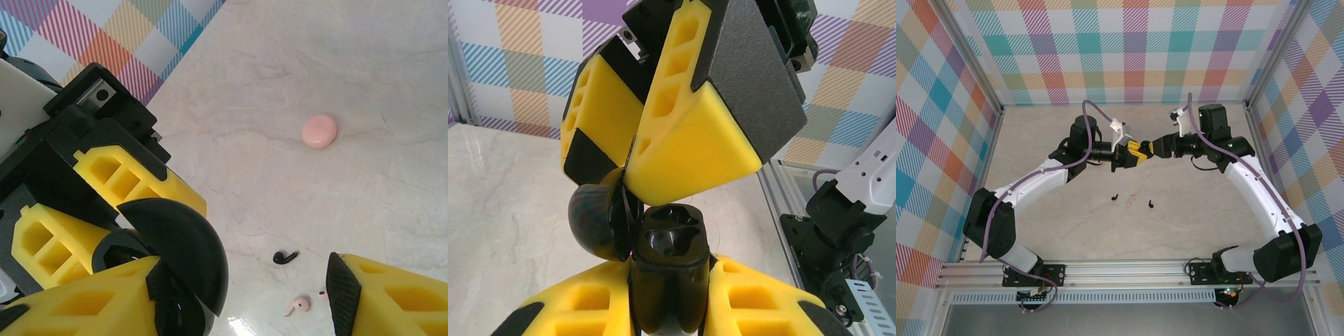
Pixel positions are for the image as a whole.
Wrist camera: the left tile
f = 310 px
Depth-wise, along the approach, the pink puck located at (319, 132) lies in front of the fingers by 32 centimetres.
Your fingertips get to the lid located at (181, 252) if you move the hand 2 centimetres left, 1 centimetre up and 0 centimetres back.
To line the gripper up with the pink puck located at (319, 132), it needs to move 10 centimetres right.
